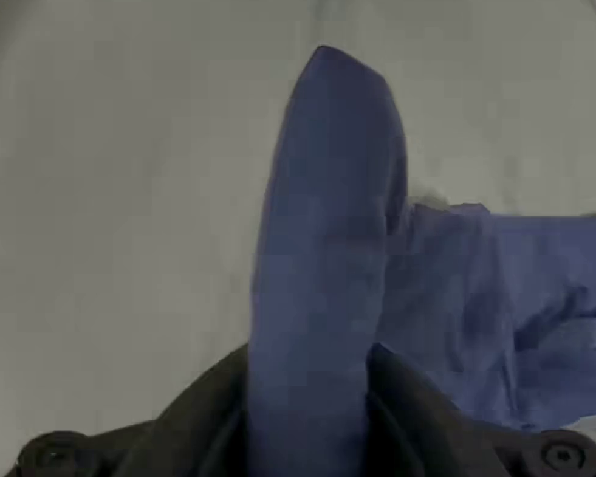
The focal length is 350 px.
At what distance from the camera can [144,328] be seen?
219 millimetres

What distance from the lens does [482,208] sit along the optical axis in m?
0.242

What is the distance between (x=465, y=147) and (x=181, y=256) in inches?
9.32

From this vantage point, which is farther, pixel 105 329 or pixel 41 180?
pixel 41 180

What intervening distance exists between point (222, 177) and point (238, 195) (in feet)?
0.063

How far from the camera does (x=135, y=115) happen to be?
266 millimetres

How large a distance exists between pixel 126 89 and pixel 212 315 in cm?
22.0

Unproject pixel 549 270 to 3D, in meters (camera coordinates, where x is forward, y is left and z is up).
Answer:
(0.223, -0.193, -0.033)

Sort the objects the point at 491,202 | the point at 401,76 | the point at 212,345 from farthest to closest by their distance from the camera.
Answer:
the point at 401,76 > the point at 491,202 > the point at 212,345

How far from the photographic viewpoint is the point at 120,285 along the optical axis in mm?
226

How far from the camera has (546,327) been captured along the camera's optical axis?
212 millimetres

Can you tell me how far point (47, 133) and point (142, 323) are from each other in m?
0.207

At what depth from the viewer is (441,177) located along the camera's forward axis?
0.249 metres

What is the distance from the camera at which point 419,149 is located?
25.6 cm

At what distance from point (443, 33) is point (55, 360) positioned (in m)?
0.461

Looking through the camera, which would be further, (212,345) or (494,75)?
(494,75)

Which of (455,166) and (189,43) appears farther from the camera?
(189,43)

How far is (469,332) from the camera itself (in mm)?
211

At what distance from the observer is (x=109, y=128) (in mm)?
263

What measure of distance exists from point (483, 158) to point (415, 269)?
11.9cm

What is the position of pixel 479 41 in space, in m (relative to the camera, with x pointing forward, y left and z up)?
(0.296, -0.199, 0.207)

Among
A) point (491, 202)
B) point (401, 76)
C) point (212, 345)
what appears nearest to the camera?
point (212, 345)

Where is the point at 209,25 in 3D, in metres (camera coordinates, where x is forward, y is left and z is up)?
(0.298, 0.093, 0.213)
